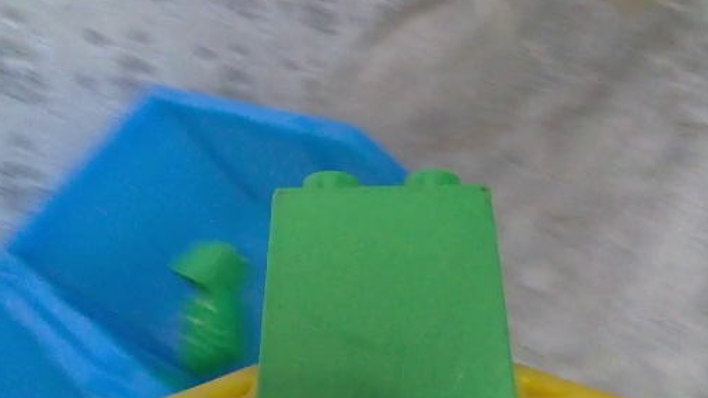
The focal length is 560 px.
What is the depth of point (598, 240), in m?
0.305
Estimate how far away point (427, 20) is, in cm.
51.1
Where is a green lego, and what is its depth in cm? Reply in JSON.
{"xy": [387, 387], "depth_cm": 7.0}
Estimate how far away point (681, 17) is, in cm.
38.3
